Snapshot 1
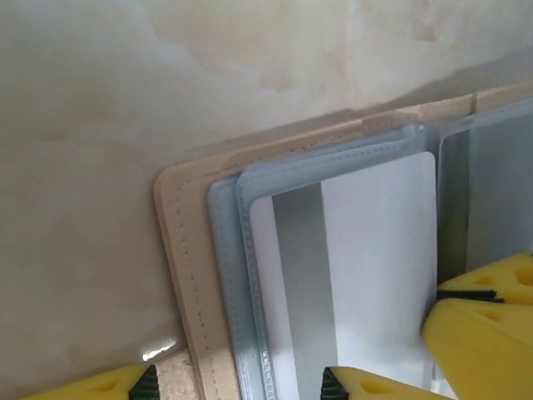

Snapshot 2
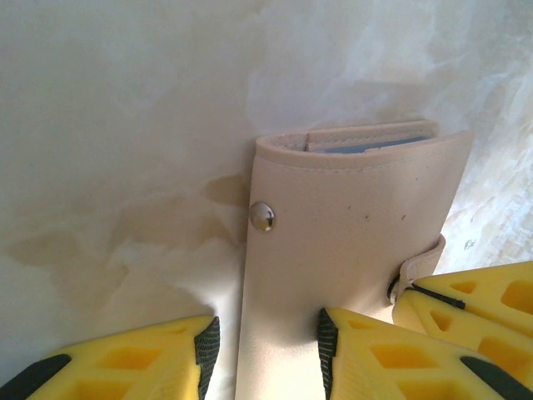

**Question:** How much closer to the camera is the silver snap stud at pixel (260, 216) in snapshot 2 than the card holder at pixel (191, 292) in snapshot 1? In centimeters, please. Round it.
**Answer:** 2 centimeters

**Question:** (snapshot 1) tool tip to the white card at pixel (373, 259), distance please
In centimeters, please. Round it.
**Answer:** 5 centimeters

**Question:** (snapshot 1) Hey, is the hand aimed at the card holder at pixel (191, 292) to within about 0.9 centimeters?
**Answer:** no

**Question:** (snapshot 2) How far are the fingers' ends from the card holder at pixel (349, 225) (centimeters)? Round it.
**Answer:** 4 centimeters

